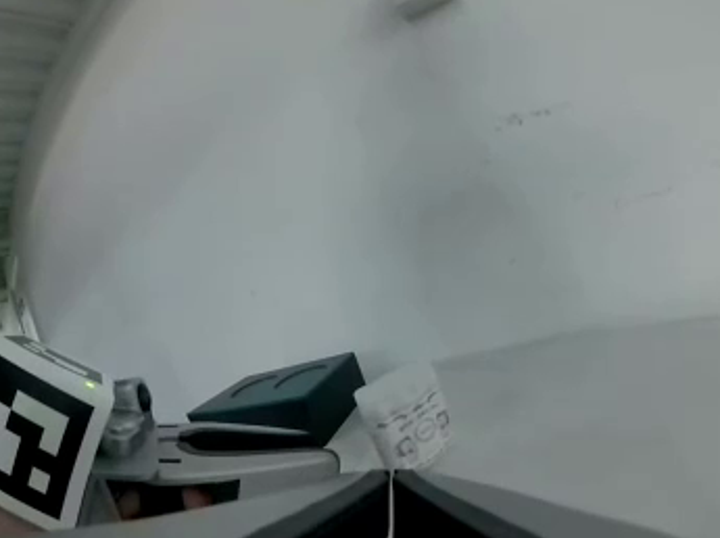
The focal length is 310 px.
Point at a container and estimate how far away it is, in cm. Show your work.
Position in the image: (405, 416)
Endpoints: (370, 435), (448, 404)
Size in pixels = sqrt((448 - 370)^2 + (435 - 404)^2) = 84 px
Physical size ≈ 7.2 cm
Distance from the camera = focal length * physical size / size in pixels = 310 * 7.2 / 84 = 26.6 cm
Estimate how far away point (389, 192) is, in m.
0.461
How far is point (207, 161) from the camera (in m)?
0.573
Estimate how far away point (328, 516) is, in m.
0.072
